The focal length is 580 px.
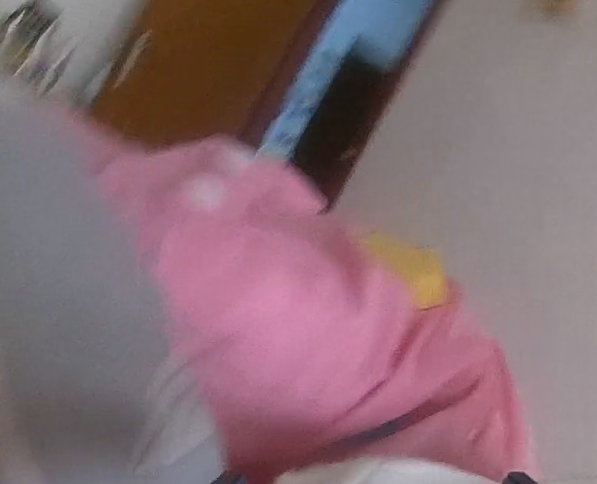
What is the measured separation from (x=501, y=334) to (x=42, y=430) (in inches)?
46.50

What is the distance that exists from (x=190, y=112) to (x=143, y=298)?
1.884 metres

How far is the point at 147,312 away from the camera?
190 millimetres

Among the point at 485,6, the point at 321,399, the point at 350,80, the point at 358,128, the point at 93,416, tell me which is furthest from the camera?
the point at 350,80

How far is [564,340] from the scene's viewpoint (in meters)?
1.099

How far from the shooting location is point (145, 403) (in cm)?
18.1

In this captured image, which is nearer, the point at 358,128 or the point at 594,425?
the point at 594,425

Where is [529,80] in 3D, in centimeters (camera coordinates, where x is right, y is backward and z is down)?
(56.3, -135.1, -42.7)

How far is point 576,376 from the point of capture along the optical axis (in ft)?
3.457

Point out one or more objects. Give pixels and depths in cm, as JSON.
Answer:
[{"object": "pink quilt", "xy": [322, 329], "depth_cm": 28.2}]

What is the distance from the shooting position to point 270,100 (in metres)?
2.174

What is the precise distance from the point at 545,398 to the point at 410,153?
768 mm

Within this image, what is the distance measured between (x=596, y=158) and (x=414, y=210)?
49.7 cm

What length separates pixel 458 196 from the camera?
1408 millimetres

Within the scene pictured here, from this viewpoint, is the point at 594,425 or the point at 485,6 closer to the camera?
the point at 594,425

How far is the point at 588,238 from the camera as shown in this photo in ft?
3.697

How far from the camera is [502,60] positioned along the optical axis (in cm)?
143.2

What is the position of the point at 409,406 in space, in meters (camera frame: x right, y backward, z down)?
(0.063, -0.321, 0.094)
